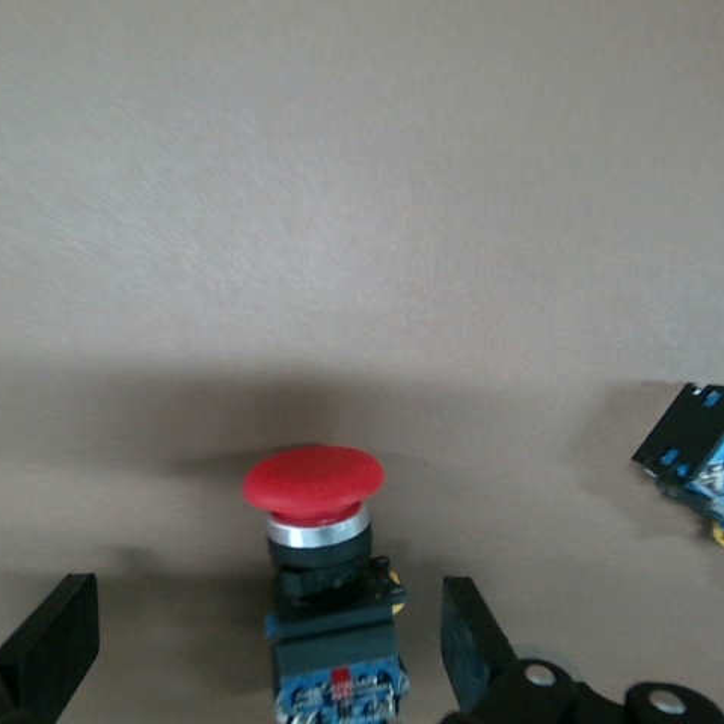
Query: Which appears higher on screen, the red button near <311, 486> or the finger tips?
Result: the red button near <311, 486>
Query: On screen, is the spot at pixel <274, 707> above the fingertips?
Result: no
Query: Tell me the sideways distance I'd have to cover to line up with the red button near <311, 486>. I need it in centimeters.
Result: right 1.1 centimeters
